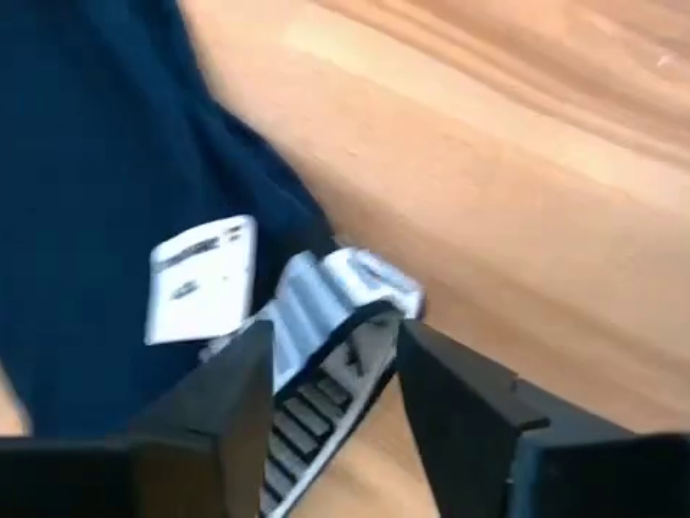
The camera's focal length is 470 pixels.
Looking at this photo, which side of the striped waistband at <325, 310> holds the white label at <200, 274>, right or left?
left
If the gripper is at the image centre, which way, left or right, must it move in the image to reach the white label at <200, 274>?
left
